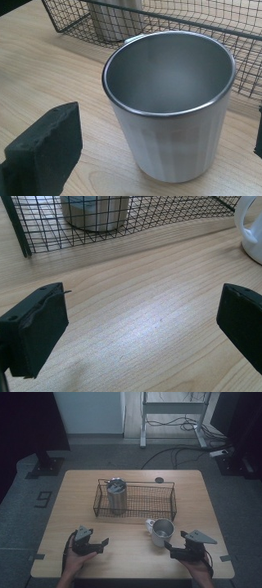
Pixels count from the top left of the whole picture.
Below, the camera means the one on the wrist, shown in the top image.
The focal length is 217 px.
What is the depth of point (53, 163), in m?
0.07
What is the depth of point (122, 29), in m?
0.34
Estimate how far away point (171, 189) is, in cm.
18.8
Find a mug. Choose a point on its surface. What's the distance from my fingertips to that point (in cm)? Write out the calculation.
Where the fingertips would meet: pixel (167, 112), depth ≈ 11.2 cm
Mug: pixel (169, 104), depth ≈ 21.7 cm
Ahead = object depth − fingertip depth = 21.7 − 11.2 = 10.5 cm
Right of the fingertips ≈ 1.1 cm
Down from the fingertips ≈ -0.2 cm
Total distance = √(ahead² + right² + down²) = √(10.5² + 1.1² + (-0.2)²) = 10.6 cm
